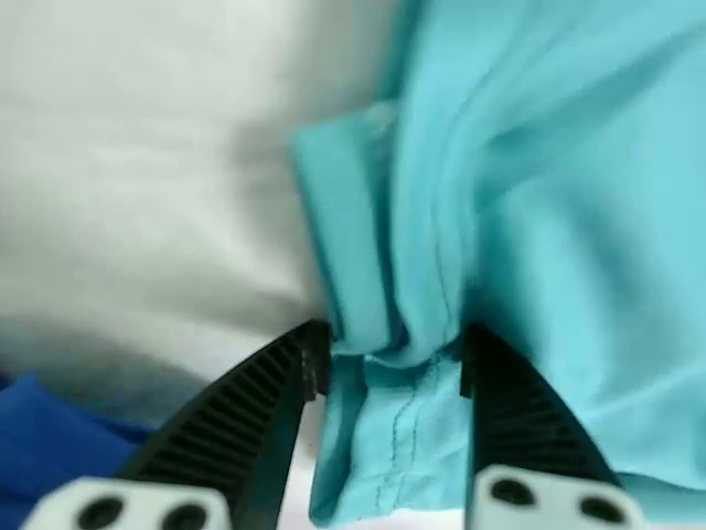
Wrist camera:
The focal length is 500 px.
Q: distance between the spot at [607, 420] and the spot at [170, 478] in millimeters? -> ~111 millimetres.
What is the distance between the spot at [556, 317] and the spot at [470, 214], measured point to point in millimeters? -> ~33 millimetres.
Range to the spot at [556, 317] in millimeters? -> ~119 millimetres.
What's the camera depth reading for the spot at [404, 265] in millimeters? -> ~112 millimetres.
